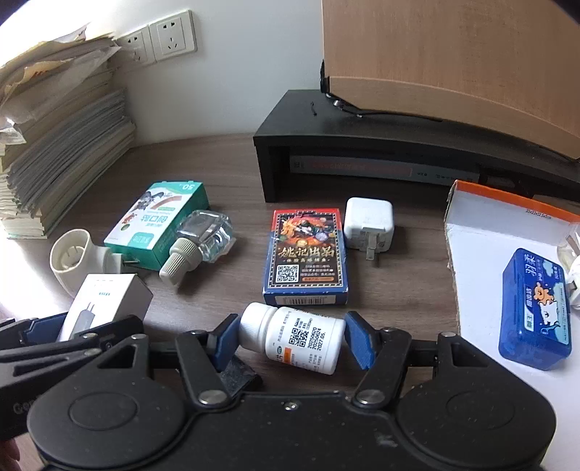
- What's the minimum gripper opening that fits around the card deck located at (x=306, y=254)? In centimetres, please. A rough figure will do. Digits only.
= 6
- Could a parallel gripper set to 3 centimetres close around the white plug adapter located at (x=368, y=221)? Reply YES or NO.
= NO
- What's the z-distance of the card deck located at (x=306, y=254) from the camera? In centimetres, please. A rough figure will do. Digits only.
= 20
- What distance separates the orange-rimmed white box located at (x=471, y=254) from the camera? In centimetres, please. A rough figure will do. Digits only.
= 21
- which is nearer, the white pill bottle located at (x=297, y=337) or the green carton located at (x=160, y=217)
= white pill bottle
